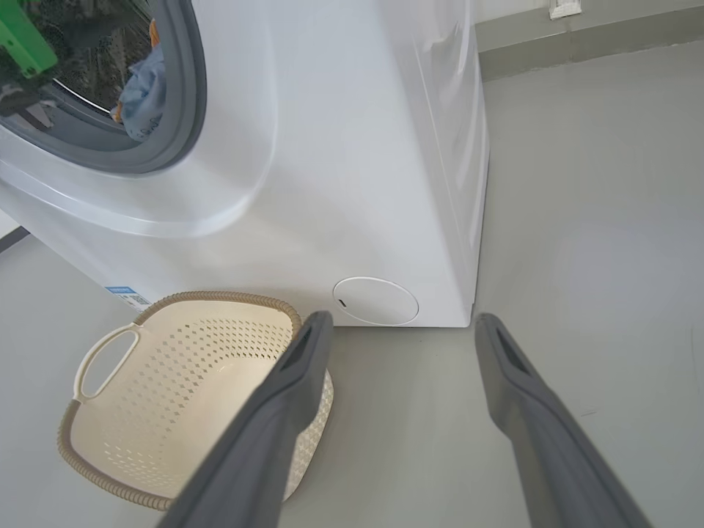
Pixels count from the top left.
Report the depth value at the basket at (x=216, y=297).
around 51.2 centimetres
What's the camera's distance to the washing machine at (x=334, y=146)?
around 28.6 centimetres
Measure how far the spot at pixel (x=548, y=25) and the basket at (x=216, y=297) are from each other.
around 93.4 centimetres
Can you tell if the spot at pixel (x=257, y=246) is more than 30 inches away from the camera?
no
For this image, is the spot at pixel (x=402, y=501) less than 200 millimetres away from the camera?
no
